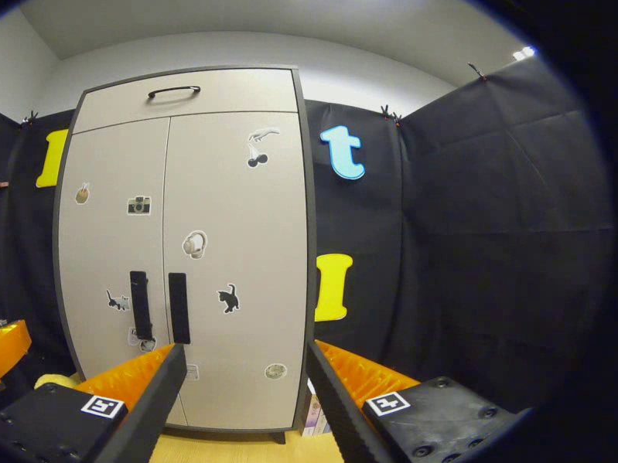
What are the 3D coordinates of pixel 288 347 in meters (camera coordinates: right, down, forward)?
(-0.030, 0.278, 0.477)

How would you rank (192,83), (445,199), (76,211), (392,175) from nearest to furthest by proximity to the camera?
1. (76,211)
2. (192,83)
3. (445,199)
4. (392,175)

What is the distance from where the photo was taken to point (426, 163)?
1012 millimetres

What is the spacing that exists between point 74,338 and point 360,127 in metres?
1.48

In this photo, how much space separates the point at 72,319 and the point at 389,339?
1300 mm

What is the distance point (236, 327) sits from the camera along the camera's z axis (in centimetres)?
44.2

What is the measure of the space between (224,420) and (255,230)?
1.788 ft

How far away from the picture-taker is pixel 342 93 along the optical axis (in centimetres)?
120.7

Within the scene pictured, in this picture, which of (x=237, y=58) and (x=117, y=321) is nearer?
(x=117, y=321)

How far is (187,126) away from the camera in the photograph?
43.3 centimetres

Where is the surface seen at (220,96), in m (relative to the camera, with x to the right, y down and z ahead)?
(-0.175, -0.348, 0.457)

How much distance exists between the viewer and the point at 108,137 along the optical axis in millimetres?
378

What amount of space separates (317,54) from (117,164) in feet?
4.88

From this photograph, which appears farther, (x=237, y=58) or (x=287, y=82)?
(x=237, y=58)

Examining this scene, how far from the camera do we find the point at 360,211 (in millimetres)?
1144

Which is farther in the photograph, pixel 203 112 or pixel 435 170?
pixel 435 170

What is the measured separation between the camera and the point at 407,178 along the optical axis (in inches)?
45.49

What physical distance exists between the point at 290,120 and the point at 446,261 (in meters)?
0.81

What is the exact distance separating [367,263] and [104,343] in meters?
1.07

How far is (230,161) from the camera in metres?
0.46

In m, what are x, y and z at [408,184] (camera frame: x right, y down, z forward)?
(0.503, -0.255, 1.145)

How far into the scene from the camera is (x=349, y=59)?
1283 millimetres

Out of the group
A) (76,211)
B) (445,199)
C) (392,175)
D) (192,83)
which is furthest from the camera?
(392,175)
